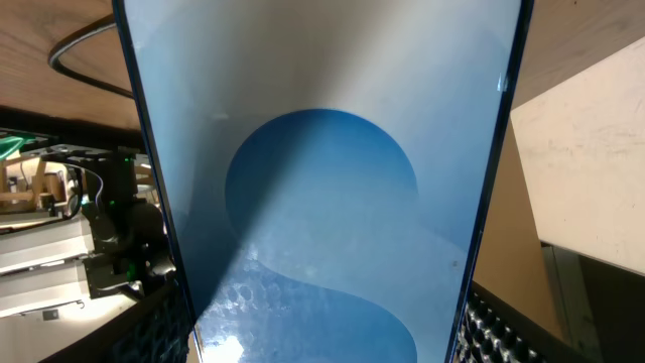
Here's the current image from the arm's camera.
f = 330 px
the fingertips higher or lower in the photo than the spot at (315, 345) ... higher
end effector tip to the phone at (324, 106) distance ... 56 mm
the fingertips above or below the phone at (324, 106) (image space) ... below
